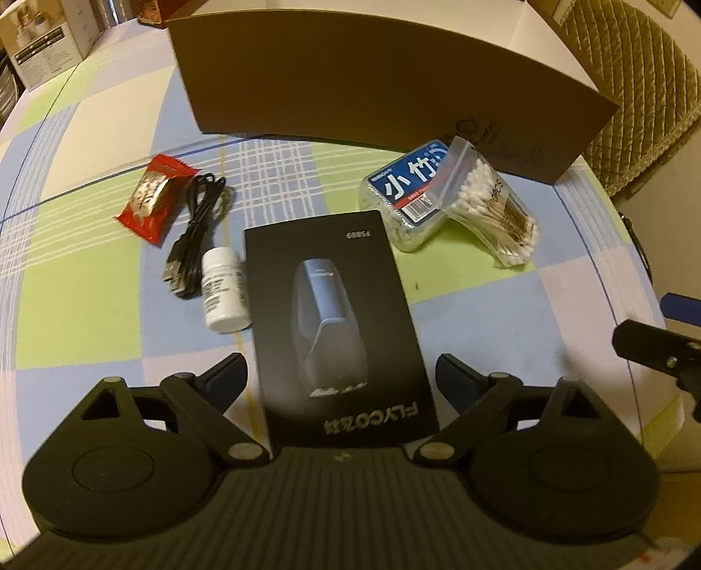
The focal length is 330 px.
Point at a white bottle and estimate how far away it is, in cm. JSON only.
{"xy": [224, 294], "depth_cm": 17.5}
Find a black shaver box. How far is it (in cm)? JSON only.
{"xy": [333, 316], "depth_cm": 15.4}
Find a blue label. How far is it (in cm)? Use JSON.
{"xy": [412, 193], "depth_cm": 20.6}
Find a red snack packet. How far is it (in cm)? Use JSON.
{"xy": [156, 197], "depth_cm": 20.3}
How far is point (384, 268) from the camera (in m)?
0.17
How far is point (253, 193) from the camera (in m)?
0.24
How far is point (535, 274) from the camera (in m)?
0.22
